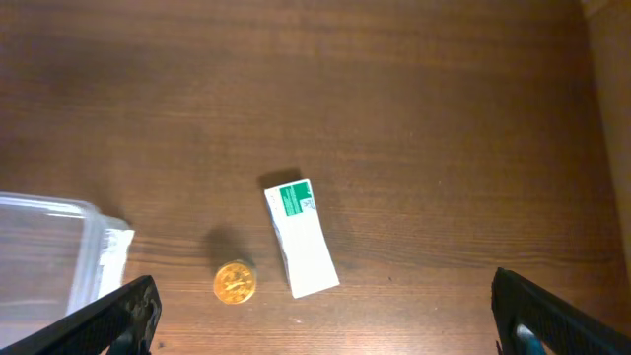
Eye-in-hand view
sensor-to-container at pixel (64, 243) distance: 34.3 cm
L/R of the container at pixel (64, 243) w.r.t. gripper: left
